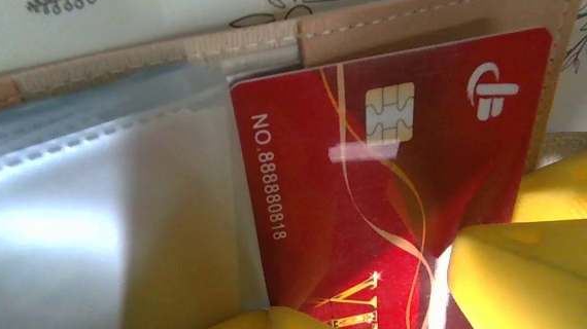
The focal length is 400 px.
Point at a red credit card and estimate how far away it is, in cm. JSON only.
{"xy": [382, 154], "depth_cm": 7.3}
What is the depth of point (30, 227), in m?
0.062
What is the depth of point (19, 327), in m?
0.067
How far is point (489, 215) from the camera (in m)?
0.085
